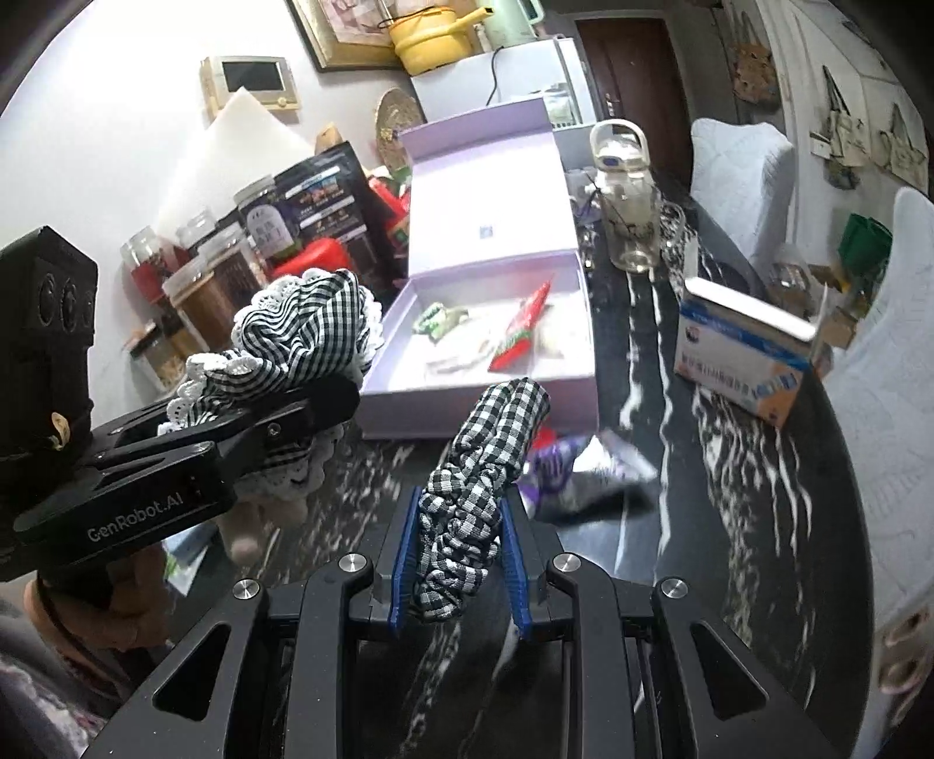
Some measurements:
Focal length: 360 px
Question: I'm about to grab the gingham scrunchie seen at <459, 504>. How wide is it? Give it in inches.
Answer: 1.0 in

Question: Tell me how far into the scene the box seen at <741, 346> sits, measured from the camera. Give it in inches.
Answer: 8.2 in

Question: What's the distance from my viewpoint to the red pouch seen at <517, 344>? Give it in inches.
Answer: 12.9 in

